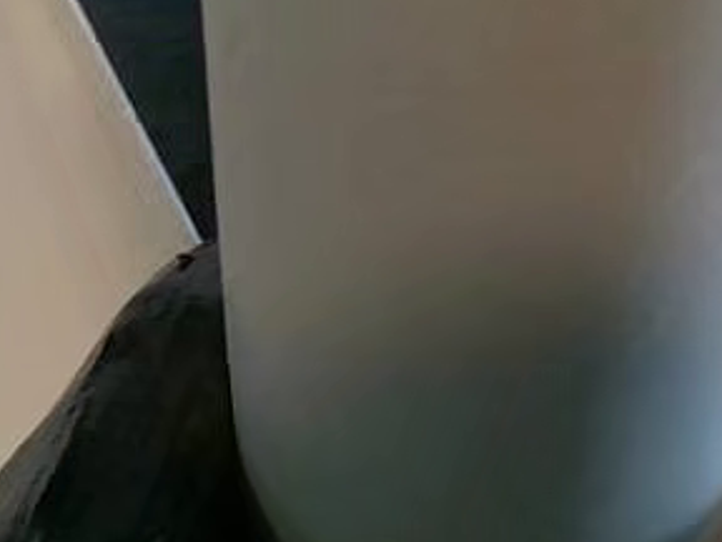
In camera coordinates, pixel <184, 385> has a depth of 67 mm.
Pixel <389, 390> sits 57 mm from the camera.
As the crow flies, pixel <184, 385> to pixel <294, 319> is 13 mm.
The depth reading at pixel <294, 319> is 58 mm.
